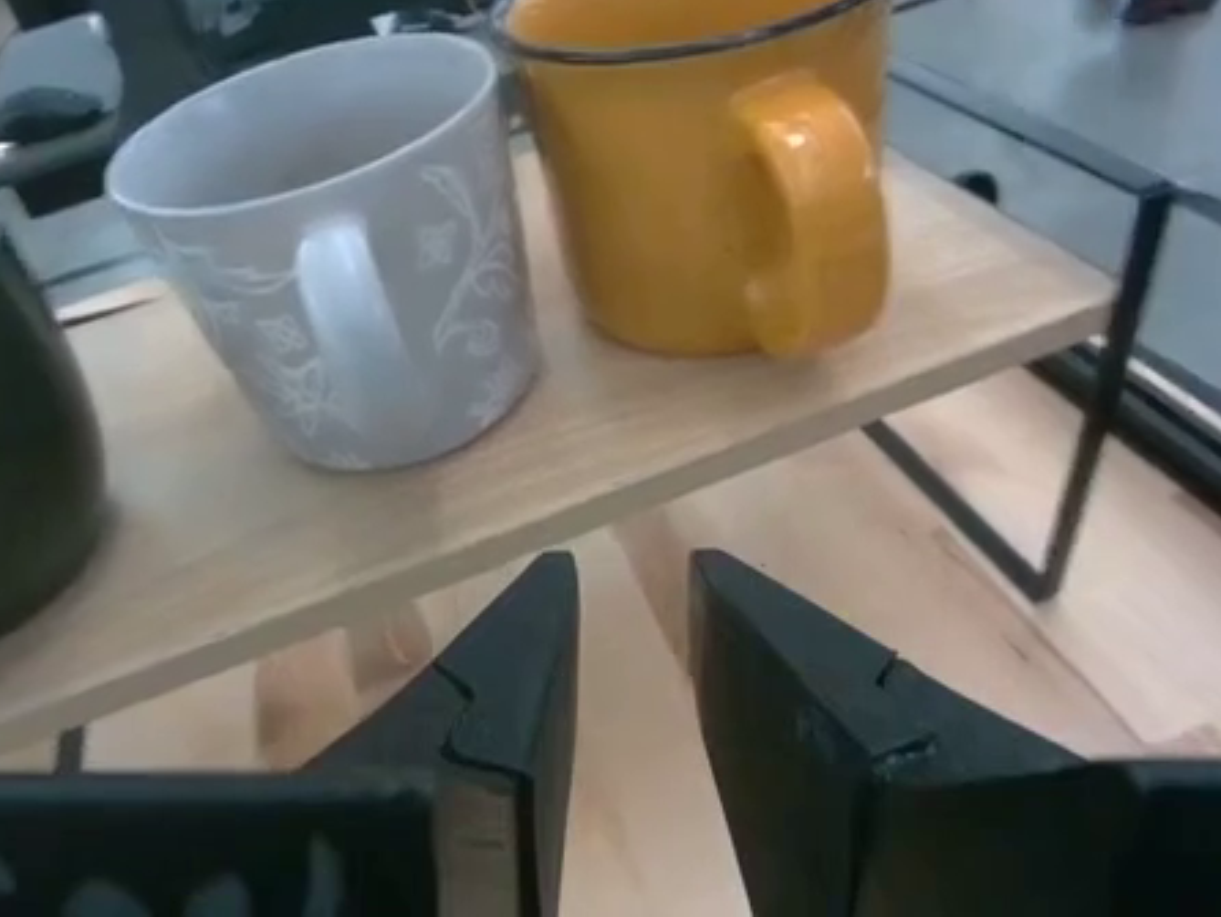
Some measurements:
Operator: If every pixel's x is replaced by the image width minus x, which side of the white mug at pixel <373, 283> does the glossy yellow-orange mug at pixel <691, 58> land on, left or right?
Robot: left
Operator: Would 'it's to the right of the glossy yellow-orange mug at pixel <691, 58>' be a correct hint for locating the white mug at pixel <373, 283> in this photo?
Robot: no
